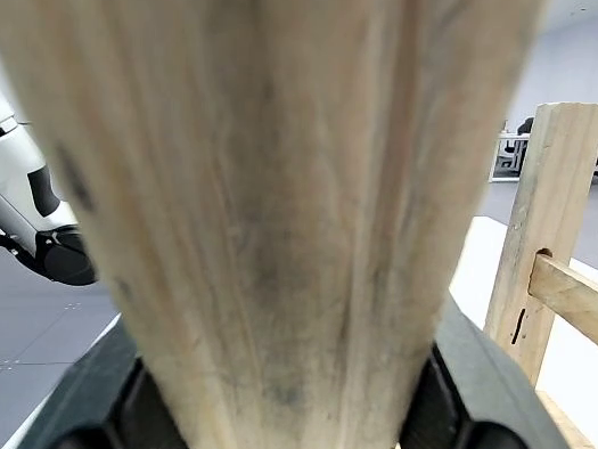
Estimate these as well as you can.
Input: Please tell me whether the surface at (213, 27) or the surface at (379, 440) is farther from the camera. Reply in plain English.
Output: Between the surface at (213, 27) and the surface at (379, 440), the more distant from the lens is the surface at (379, 440).
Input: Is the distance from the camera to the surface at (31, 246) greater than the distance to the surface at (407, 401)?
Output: Yep
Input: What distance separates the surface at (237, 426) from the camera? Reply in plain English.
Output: The distance between the camera and the surface at (237, 426) comes out to 62 millimeters.
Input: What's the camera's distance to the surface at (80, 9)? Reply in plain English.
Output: The estimated depth of the surface at (80, 9) from the camera is 35 millimeters.
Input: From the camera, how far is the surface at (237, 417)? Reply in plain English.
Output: The distance between the lens and the surface at (237, 417) is 62 millimeters.
